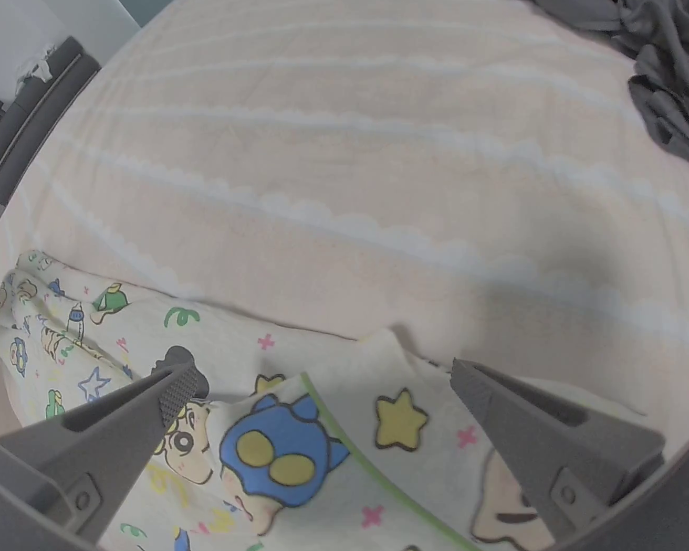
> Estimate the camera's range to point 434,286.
0.134 metres
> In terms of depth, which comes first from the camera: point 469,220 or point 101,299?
point 469,220
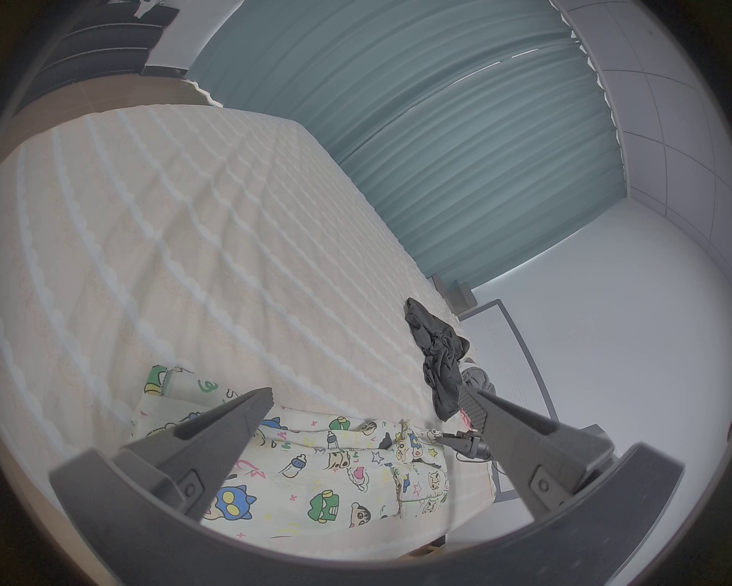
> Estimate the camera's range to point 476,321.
1.616 metres
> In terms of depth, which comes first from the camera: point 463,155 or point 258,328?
point 258,328
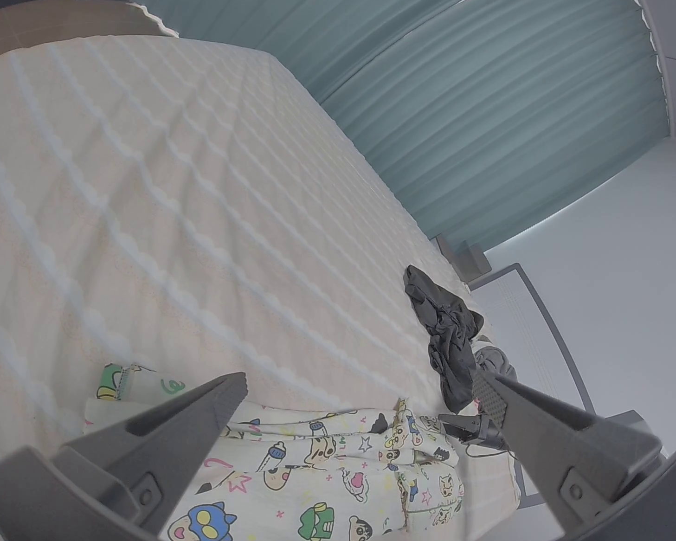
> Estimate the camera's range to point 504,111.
1.086 metres
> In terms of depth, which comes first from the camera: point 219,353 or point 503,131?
point 219,353
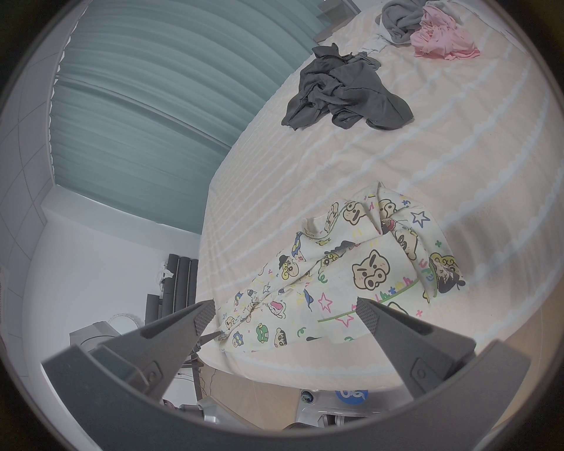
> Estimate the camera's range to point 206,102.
1.045 metres
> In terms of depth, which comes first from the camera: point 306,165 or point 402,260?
point 402,260
